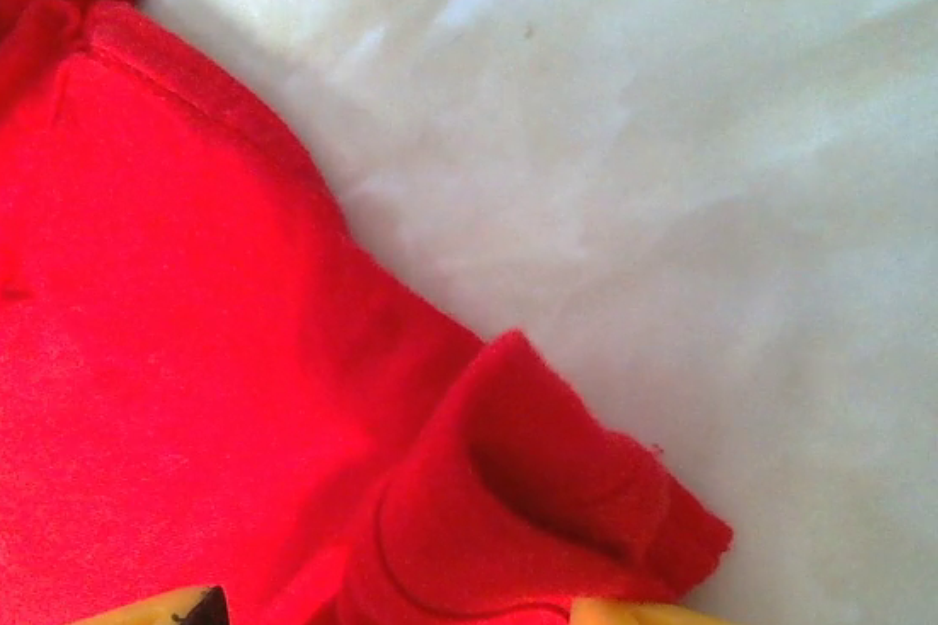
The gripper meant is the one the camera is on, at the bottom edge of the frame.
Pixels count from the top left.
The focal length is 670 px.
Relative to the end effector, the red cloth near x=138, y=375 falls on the left.
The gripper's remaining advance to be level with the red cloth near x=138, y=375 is 0.049 metres.
